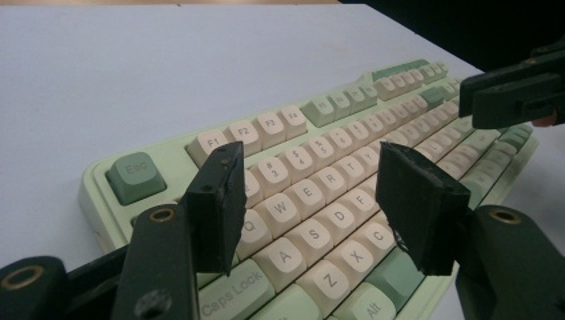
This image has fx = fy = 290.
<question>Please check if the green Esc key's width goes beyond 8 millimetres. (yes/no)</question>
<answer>Yes.</answer>
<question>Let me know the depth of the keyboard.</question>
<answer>121 millimetres.</answer>
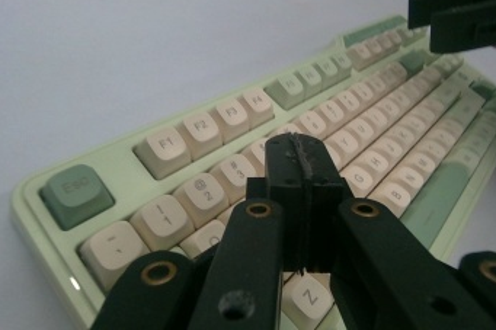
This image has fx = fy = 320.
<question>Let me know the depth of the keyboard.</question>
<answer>209 millimetres.</answer>
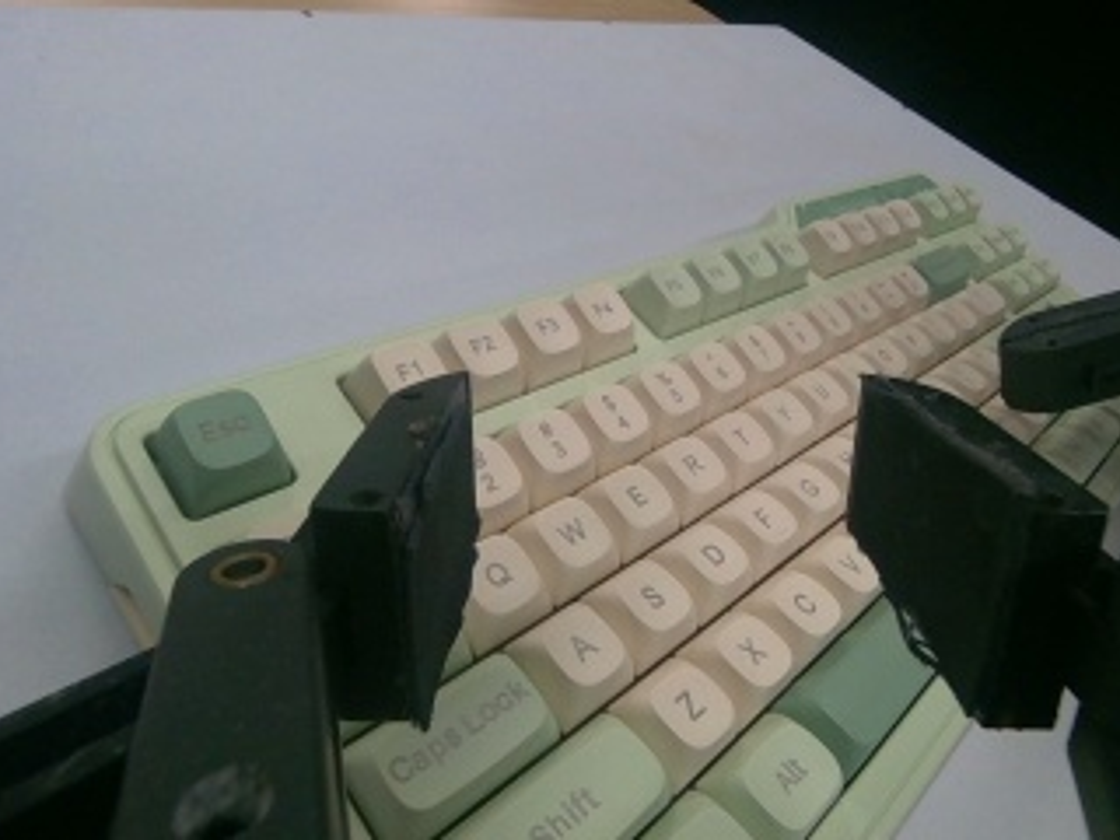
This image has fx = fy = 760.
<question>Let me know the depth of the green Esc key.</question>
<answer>128 millimetres.</answer>
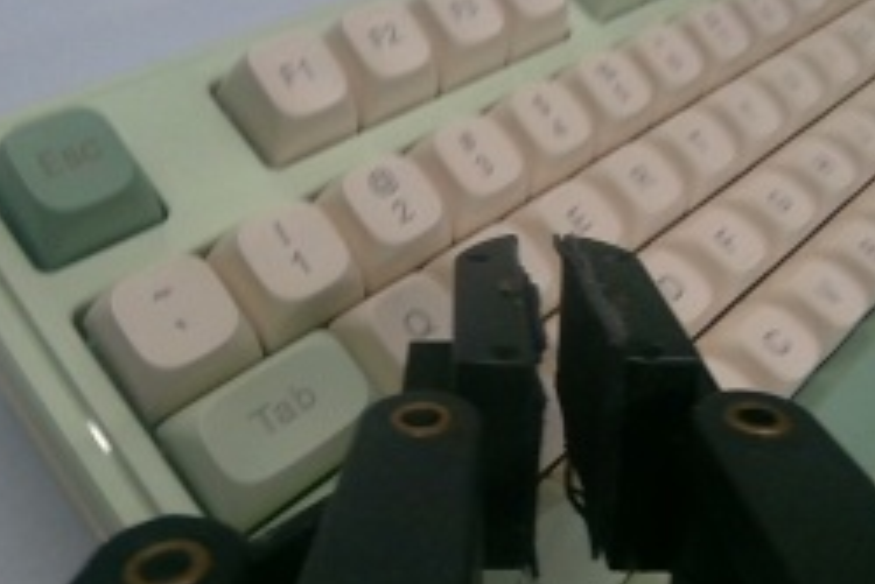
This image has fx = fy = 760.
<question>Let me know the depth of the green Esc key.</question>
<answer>103 millimetres.</answer>
